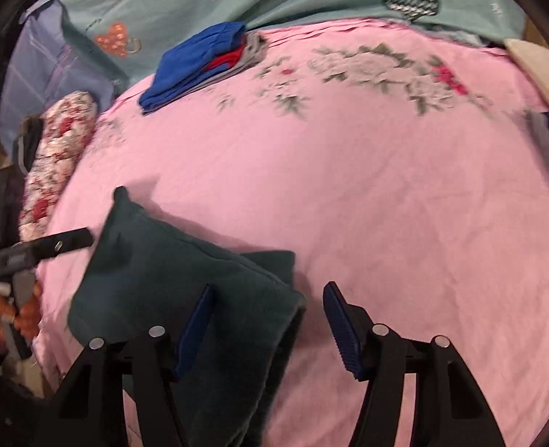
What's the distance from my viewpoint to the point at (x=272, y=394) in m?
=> Around 0.108 metres
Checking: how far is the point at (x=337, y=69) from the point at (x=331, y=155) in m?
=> Around 0.172 metres
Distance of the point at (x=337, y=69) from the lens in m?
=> Around 0.250 metres
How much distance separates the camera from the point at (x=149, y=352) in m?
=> Around 0.058 metres
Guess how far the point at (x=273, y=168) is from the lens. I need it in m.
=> Around 0.201 metres
